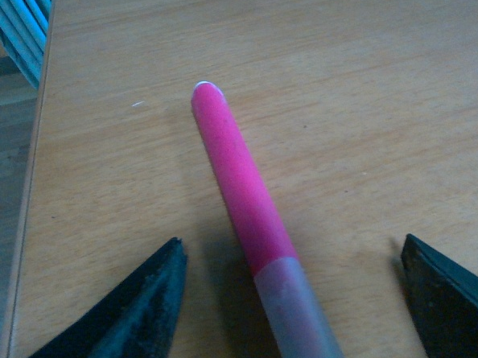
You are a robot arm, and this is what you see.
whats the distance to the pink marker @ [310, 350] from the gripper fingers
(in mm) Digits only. 30
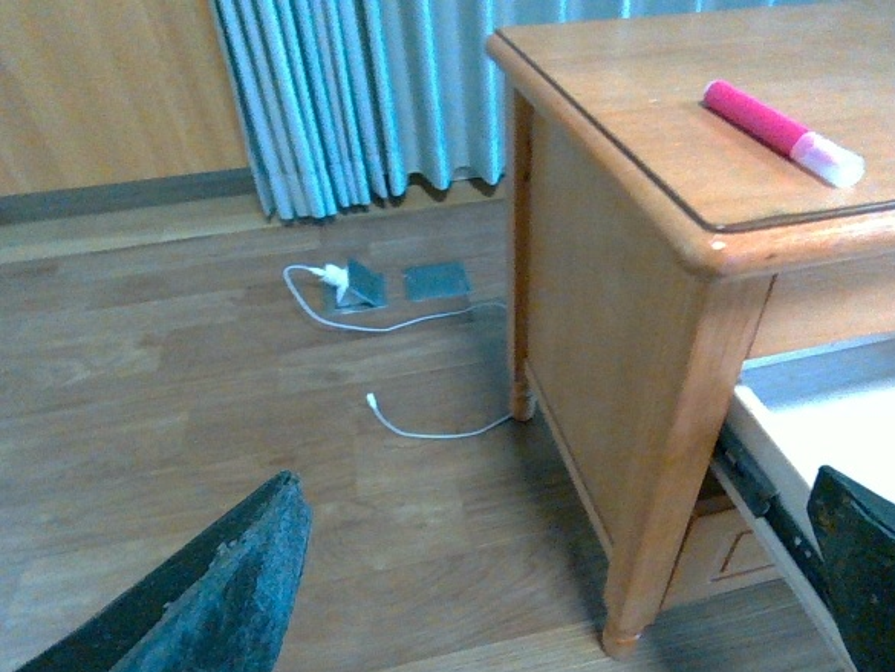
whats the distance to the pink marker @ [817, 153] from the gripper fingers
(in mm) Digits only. 295
